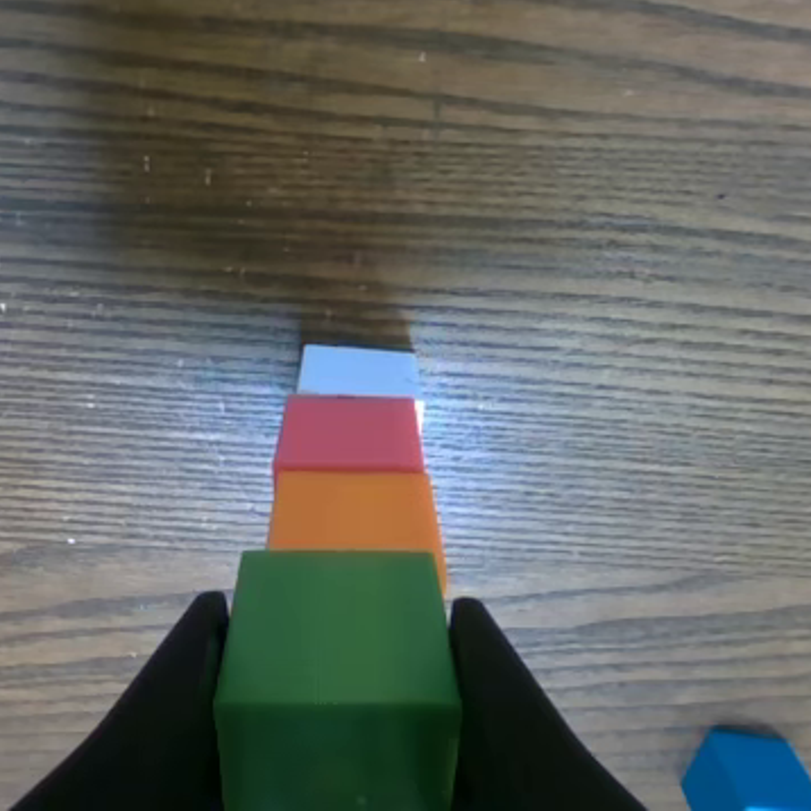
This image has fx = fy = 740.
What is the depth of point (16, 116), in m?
0.151
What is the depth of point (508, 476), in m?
0.185
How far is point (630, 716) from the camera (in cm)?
21.9
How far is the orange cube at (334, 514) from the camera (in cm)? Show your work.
Real size ≈ 2.5 cm
Edge pixels: (275, 506), (438, 530)
Size in pixels = sqrt((438 - 275)^2 + (530 - 506)^2) = 165 px
Distance from the camera = focal length * real size / size in pixels = 740 * 2.5 / 165 = 11.2 cm
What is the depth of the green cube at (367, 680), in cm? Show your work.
Real size ≈ 2.5 cm
Edge pixels: (220, 680), (454, 680)
Size in pixels = 454 - 220 = 234 px
Distance from the camera = focal length * real size / size in pixels = 740 * 2.5 / 234 = 7.9 cm
